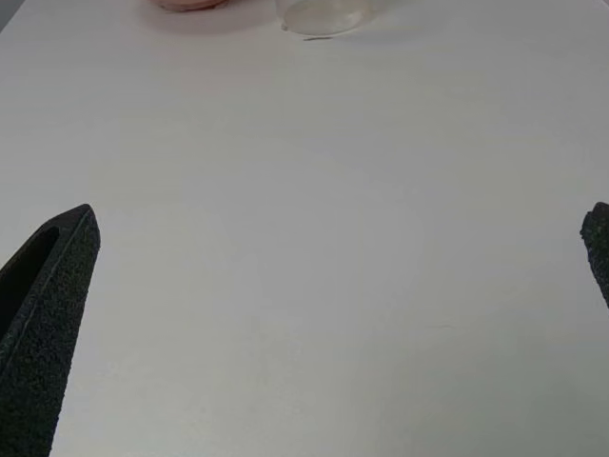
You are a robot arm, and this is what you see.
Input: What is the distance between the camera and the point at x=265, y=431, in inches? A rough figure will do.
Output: 9 in
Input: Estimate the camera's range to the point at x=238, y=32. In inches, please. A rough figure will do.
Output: 19 in
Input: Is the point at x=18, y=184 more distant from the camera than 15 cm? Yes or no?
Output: yes
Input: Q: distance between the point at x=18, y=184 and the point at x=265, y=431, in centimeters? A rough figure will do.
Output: 23 cm
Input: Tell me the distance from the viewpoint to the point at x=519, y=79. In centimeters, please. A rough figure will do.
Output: 38 cm
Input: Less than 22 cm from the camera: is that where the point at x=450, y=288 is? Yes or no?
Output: no
